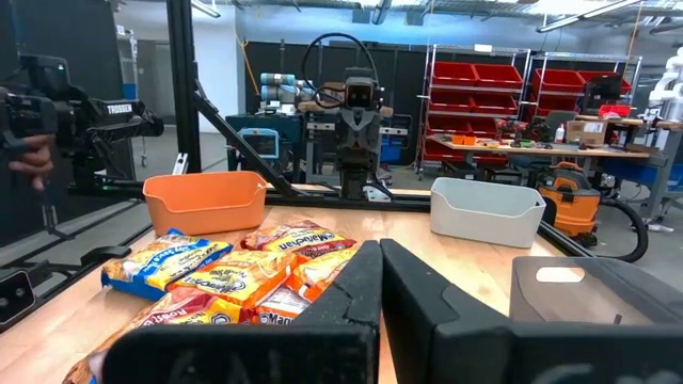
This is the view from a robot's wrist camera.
In this picture, how far from the camera is pixel (671, 221)? No need to be exact. Tell me briefly.
Answer:
Depth: 3.3 m.
depth from camera for pixel (631, 228)
No need to be exact. Tell me briefly.
Answer:
I'd say 3.1 m.
Is it the case that pixel (392, 333) lies farther from the camera than pixel (681, 213)?
Answer:
No
